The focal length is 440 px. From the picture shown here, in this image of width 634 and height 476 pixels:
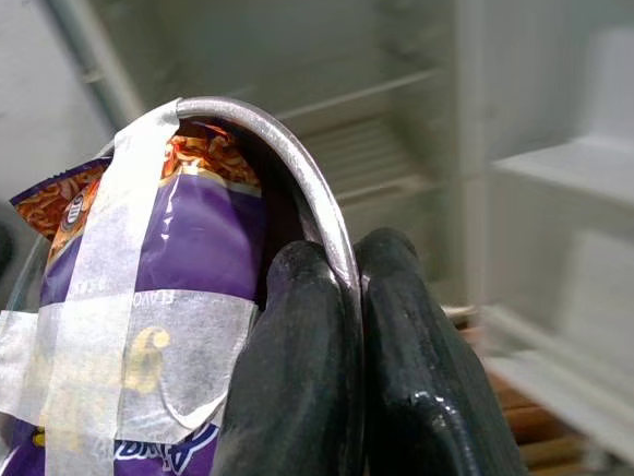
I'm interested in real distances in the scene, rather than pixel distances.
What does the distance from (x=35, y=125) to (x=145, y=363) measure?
3.344 feet

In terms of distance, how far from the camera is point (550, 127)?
409mm

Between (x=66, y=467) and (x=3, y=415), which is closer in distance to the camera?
(x=66, y=467)

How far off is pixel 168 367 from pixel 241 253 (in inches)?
1.27

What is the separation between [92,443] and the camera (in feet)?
0.333

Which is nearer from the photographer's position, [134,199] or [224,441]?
[224,441]

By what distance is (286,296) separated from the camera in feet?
0.238

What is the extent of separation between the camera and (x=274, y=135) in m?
0.109

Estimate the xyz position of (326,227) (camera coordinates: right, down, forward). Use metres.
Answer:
(0.002, -0.002, 0.088)

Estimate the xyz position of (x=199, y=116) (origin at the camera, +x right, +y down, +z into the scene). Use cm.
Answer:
(-3.4, -3.5, 12.5)

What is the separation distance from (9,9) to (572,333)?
1074 millimetres

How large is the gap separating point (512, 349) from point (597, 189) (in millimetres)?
265

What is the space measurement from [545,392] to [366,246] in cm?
55.9

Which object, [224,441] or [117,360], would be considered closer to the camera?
[224,441]

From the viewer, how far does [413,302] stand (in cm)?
6.8

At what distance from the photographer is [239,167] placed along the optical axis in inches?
4.82

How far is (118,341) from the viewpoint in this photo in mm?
107

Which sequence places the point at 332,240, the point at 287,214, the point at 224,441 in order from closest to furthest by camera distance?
the point at 224,441
the point at 332,240
the point at 287,214

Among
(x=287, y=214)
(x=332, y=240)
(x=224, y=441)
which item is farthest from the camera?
(x=287, y=214)

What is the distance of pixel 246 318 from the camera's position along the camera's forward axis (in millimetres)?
108

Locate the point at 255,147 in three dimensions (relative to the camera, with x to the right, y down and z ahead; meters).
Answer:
(-0.017, -0.025, 0.122)

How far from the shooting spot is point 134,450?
0.097 meters

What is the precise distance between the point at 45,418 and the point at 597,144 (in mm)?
455
